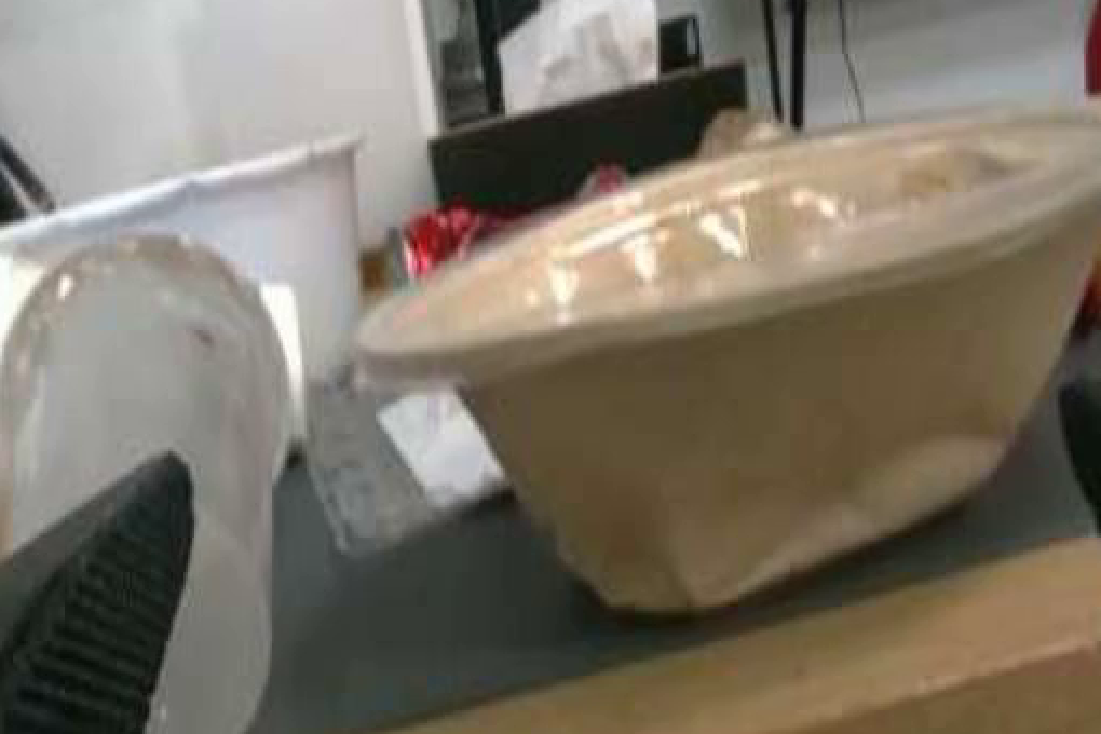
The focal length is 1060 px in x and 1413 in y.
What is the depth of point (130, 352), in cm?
27.4
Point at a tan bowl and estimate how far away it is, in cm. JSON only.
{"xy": [758, 355], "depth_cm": 21.1}
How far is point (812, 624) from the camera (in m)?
0.238
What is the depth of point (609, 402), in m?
0.214
